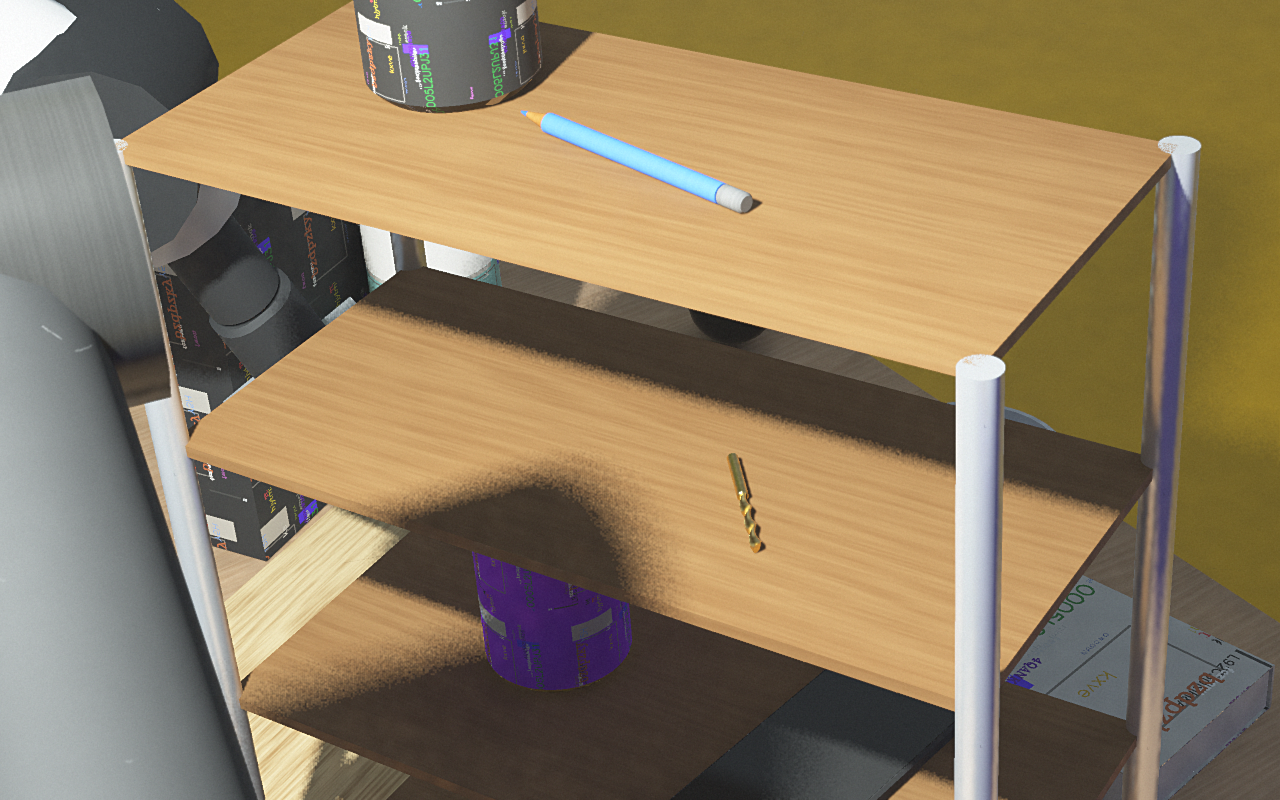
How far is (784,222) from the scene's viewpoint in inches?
35.44

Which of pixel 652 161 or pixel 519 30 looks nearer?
pixel 652 161

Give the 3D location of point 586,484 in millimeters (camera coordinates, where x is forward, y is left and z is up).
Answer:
(1028, 24, -37)

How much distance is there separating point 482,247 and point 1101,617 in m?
0.603

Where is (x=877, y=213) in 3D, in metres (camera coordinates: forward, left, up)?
(0.901, -0.092, 0.072)

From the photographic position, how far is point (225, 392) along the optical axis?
146.3cm

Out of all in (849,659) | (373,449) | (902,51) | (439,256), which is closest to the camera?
(849,659)

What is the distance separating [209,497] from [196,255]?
315mm

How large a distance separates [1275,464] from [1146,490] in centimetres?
190.4

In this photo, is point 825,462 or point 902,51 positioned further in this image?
point 902,51

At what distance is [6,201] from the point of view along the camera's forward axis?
0.634 meters

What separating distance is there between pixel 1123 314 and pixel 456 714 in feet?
7.116

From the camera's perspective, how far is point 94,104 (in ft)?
2.146

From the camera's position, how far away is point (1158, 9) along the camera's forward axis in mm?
3990

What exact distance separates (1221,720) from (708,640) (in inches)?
12.79

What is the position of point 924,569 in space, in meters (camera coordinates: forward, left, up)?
(0.959, -0.118, -0.070)

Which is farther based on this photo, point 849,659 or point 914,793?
point 914,793

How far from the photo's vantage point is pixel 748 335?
169.7 centimetres

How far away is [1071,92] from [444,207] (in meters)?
2.946

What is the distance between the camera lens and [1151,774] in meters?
1.102

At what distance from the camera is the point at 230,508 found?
59.86 inches

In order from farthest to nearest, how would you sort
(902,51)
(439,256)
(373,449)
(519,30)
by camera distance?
(902,51) > (439,256) > (373,449) > (519,30)

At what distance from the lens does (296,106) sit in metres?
1.021
